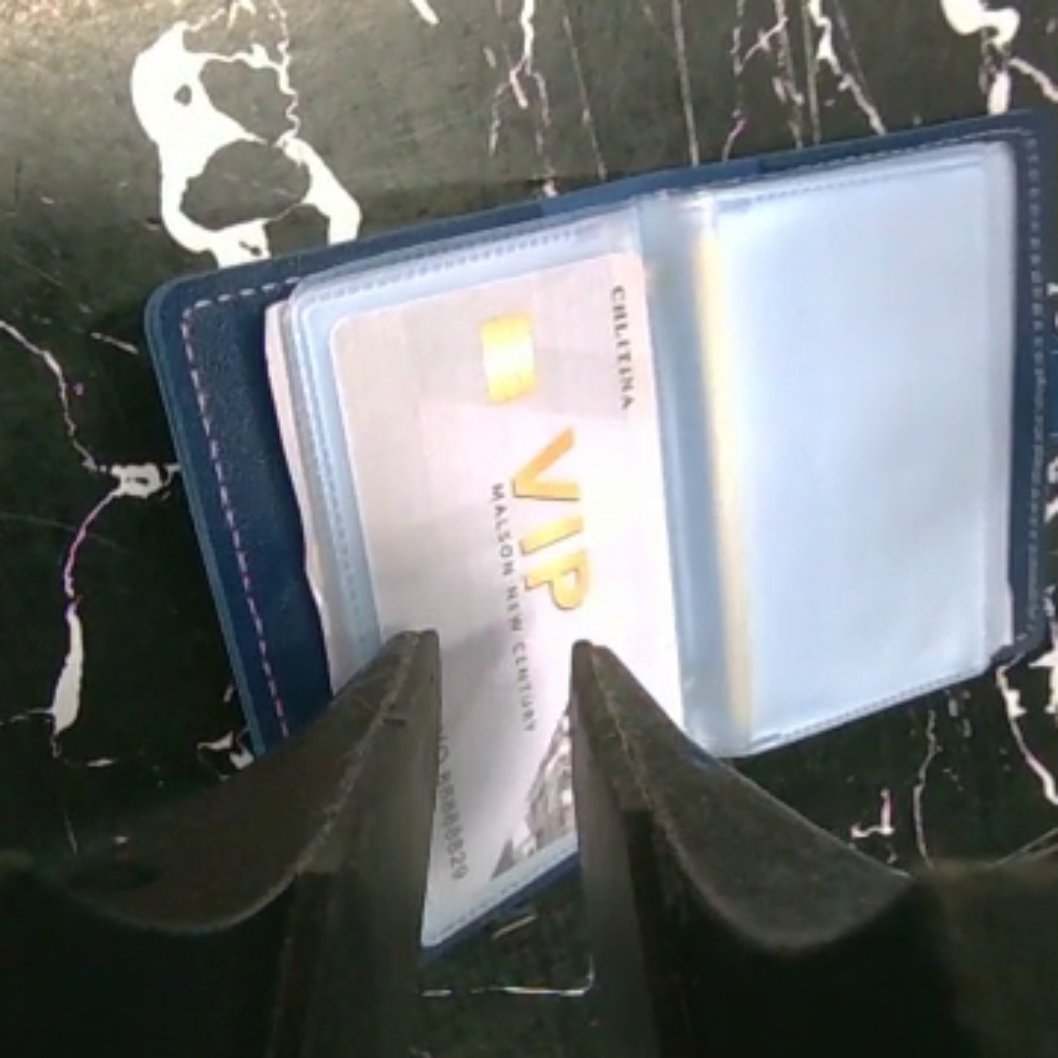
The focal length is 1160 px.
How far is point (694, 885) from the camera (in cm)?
7.1
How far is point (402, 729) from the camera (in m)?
0.117
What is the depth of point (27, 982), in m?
0.037
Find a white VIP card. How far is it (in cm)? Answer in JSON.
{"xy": [499, 417], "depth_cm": 16.3}
